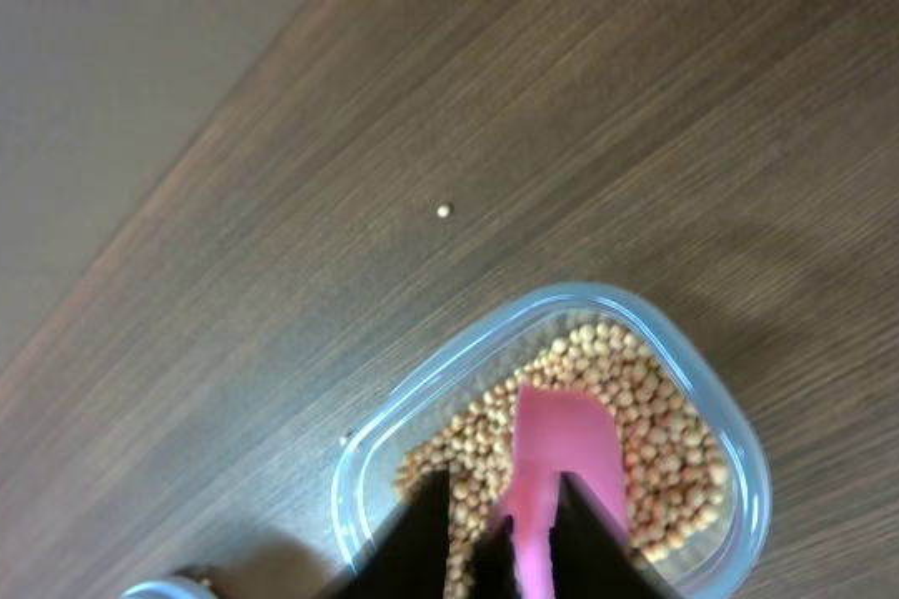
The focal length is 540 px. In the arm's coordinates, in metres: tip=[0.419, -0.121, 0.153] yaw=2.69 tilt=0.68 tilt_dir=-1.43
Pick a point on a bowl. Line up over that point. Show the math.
Bowl: pixel (705, 568)
Going straight down, the gripper lands at: (638, 425)
Error right in the image ≈ 0.025 m
Error up in the image ≈ -0.039 m
Image right, in the arm's axes = (cos(yaw), sin(yaw)) = (cos(2.69), sin(2.69)) = (-0.900, 0.436)
Image up, in the arm's axes = (-sin(yaw), cos(yaw)) = (-0.436, -0.900)
Move = error right × image right + error up × image up = 0.025 × (-0.900, 0.436) + (-0.039) × (-0.436, -0.900) = (-0.005, 0.046) m
Goal = tip + move = (0.419, -0.121) + (-0.005, 0.046) = (0.414, -0.075) m
Distance to move = √((-0.005)² + 0.046²) = 0.046 m
Already lined up (within 0.02 m)? 0.046 ≥ 0.02, so no
